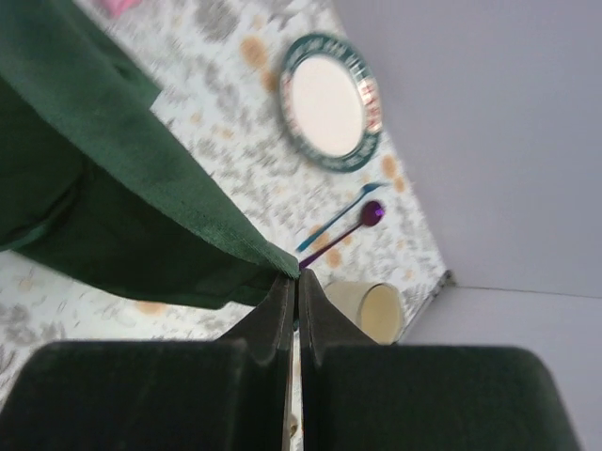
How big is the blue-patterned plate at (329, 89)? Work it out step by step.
Actual span: about 19.8 cm
Edges: (330, 35), (330, 169)
Span in pixels = 169 - 35 = 134 px
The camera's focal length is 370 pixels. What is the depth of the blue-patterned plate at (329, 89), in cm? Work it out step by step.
Depth = focal length * actual span / span in pixels = 370 * 19.8 / 134 = 54.7 cm
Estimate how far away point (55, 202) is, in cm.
30.3
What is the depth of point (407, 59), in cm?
56.2
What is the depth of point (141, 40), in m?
0.388
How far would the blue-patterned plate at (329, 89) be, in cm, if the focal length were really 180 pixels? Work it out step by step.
Depth = focal length * actual span / span in pixels = 180 * 19.8 / 134 = 26.6 cm
